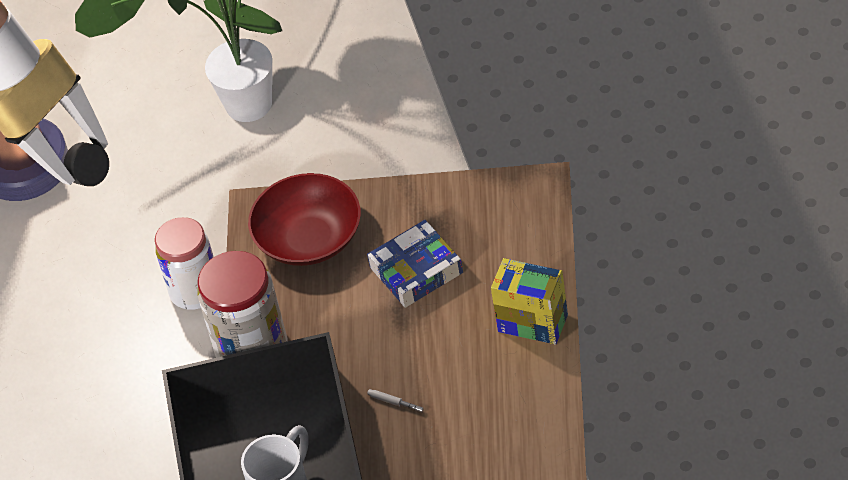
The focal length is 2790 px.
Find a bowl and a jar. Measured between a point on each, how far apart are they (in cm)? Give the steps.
Bowl: pixel (304, 219), depth ≈ 345.2 cm
Jar: pixel (239, 303), depth ≈ 320.9 cm
Gap in the image plane ≈ 11.8 cm
Depth gap = 345.2 - 320.9 = 24.3 cm
Straight-line distance = sqrt(gap in the image plane^2 + depth gap^2) = sqrt(11.8^2 + 24.3^2) = 27.0 cm
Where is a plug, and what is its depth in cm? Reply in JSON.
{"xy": [393, 400], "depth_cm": 326.1}
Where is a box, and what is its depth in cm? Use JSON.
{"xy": [529, 301], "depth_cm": 324.1}
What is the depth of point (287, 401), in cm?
328.6
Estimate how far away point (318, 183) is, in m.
3.454
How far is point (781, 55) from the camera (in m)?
4.722
